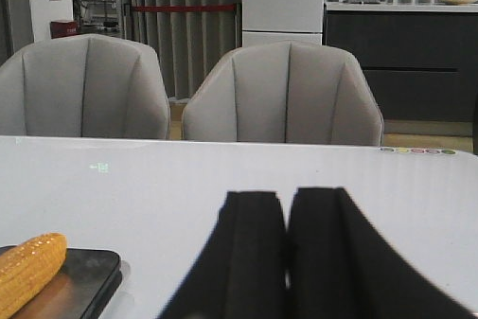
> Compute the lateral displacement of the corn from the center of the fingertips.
0.21 metres to the left
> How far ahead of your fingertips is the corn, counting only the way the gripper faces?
0.20 metres
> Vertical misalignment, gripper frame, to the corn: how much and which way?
0.19 metres down
